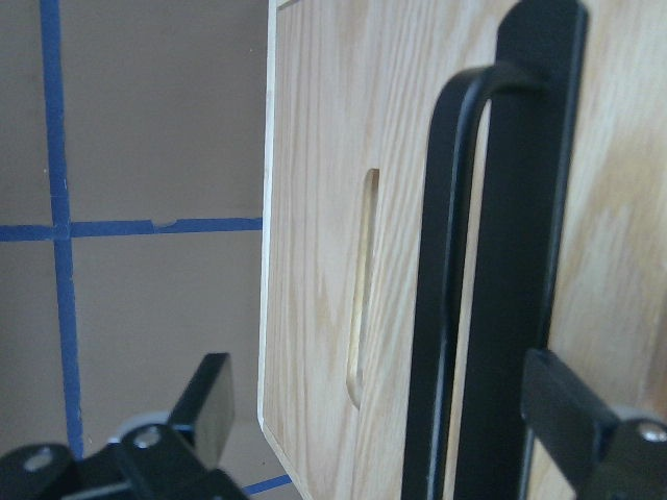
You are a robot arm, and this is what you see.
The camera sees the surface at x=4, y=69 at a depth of 28 centimetres.
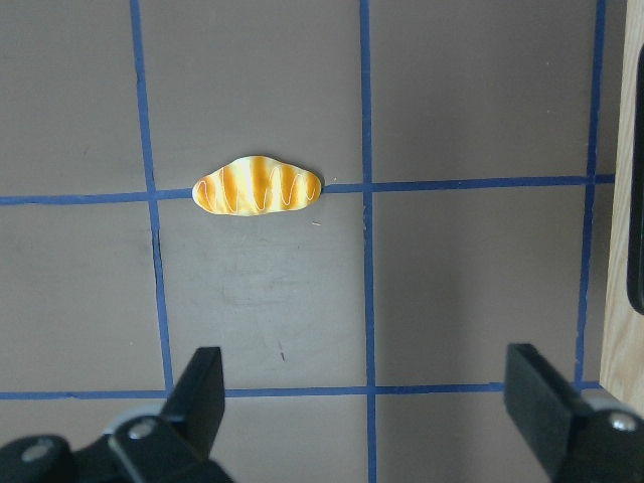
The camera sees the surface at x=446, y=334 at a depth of 54 centimetres.
